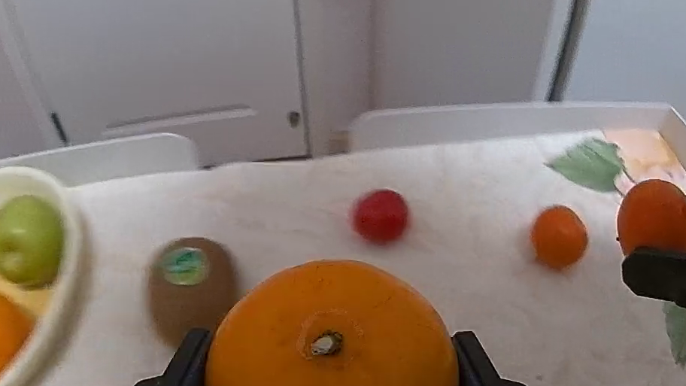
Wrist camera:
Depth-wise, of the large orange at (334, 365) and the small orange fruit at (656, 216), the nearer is the large orange.
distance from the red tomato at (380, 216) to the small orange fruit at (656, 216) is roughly 14.5 cm
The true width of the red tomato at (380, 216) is 3.1 cm.
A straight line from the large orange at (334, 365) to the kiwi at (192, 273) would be 14.3 cm long.
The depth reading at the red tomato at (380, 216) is 25.2 cm.
